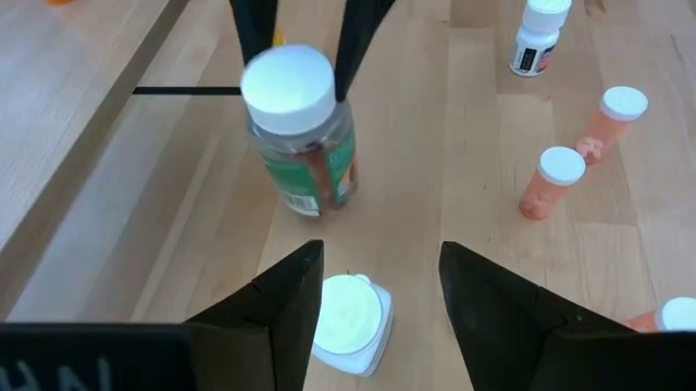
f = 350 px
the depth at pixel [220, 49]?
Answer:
0.463 meters
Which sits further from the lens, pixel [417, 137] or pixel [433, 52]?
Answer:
Pixel [433, 52]
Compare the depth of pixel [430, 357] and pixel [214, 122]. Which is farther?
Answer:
Pixel [214, 122]
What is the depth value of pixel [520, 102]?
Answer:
0.348 meters
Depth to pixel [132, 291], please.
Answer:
0.295 meters
